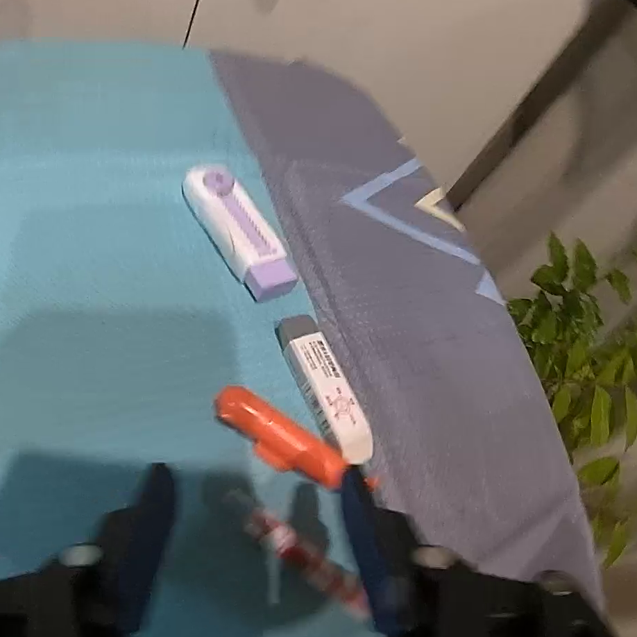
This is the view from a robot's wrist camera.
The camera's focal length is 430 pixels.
Image question: is the white correction tape up or down from the purple-and-white eraser case located at (238, 231)?
=> Down.
In camera-relative terms, what left/right, up/down and forward/back movement carries the orange marker located at (277, 428) to the position of the white correction tape located at (325, 387)? Answer in centimeters.
=> 1.8 cm right; 1.3 cm up; 1.6 cm forward.
Is the white correction tape too wide for the fingers, given they open to 4 cm?
=> No.
